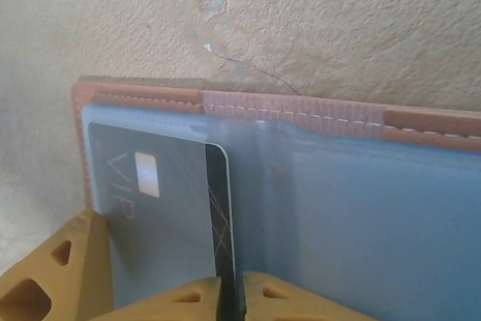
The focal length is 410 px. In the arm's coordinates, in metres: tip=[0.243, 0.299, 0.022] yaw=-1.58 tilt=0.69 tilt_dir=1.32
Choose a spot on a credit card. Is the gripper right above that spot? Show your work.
Credit card: at (154, 231)
Going straight down, the gripper lands at: (261, 270)
Error right in the picture ≈ -0.028 m
Error up in the picture ≈ 0.006 m
Picture right, in the arm's axes = (cos(yaw), sin(yaw)) = (cos(-1.58), sin(-1.58)) = (-0.009, -1.000)
Picture up, in the arm's axes = (-sin(yaw), cos(yaw)) = (1.000, -0.009)
Move = error right * picture right + error up * picture up = -0.028 * (-0.009, -1.000) + 0.006 * (1.000, -0.009) = (0.006, 0.028) m
Goal = tip + move = (0.243, 0.299) + (0.006, 0.028) = (0.249, 0.327) m
Length of the move = sqrt(0.006^2 + 0.028^2) = 0.029 m
Lined up (within 0.02 m)? 0.029 >= 0.02, so no
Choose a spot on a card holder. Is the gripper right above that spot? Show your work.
Card holder: at (335, 117)
Going straight down, the gripper lands at: (261, 270)
Error right in the picture ≈ 0.017 m
Error up in the picture ≈ 0.043 m
Picture right, in the arm's axes = (cos(yaw), sin(yaw)) = (cos(-1.58), sin(-1.58)) = (-0.009, -1.000)
Picture up, in the arm's axes = (-sin(yaw), cos(yaw)) = (1.000, -0.009)
Move = error right * picture right + error up * picture up = 0.017 * (-0.009, -1.000) + 0.043 * (1.000, -0.009) = (0.043, -0.017) m
Goal = tip + move = (0.243, 0.299) + (0.043, -0.017) = (0.286, 0.282) m
Length of the move = sqrt(0.043^2 + (-0.017)^2) = 0.046 m
Lined up (within 0.02 m)? 0.046 >= 0.02, so no
